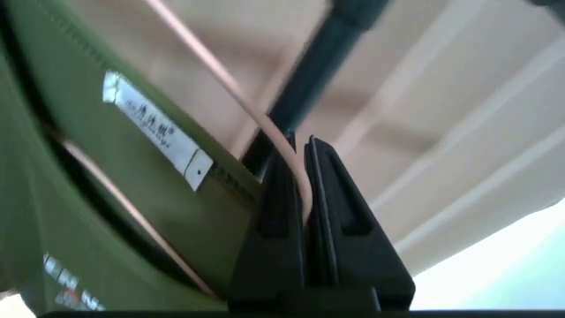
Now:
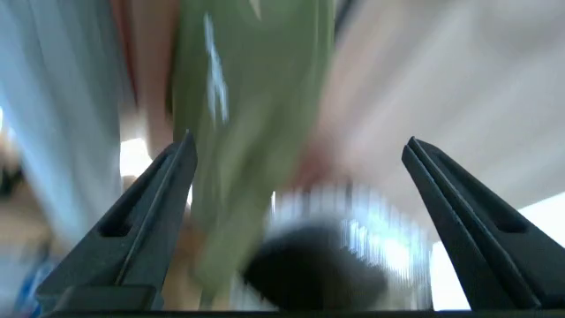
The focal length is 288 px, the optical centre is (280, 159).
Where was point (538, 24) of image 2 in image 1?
[413, 144]
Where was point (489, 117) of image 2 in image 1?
[379, 210]
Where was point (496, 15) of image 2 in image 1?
[380, 140]
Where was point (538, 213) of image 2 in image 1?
[424, 275]
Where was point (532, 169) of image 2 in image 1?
[416, 242]
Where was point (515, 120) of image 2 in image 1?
[399, 210]
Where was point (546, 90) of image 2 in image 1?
[421, 187]
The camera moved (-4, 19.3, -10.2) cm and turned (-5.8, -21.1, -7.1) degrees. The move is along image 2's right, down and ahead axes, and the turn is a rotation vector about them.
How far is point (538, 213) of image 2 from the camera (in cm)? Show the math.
Same point in image 1: (424, 275)
Lens distortion: small
Without the rotation = (424, 275) rotated by (5.8, 21.1, 7.1) degrees = (563, 300)
Disparity in y = 300 - 213 = 87 px
Pixels from centre = 300 - 159 = 141 px
Depth = (focal length × move down - pixels from centre × move ahead) / disparity = (288 × 19.3 - 141 × (-10.2)) / 87 = (5558.4 - (-1438.2)) / 87 = 6996.6 / 87 = 80.4 cm
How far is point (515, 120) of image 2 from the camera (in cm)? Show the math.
Same point in image 1: (399, 210)
Lens distortion: small
Without the rotation = (399, 210) rotated by (5.8, 21.1, 7.1) degrees = (541, 215)
Disparity in y = 215 - 120 = 95 px
Pixels from centre = 215 - 159 = 56 px
Depth = (focal length × move down - pixels from centre × move ahead) / disparity = (288 × 19.3 - 56 × (-10.2)) / 95 = (5558.4 - (-571.2)) / 95 = 6129.6 / 95 = 64.5 cm
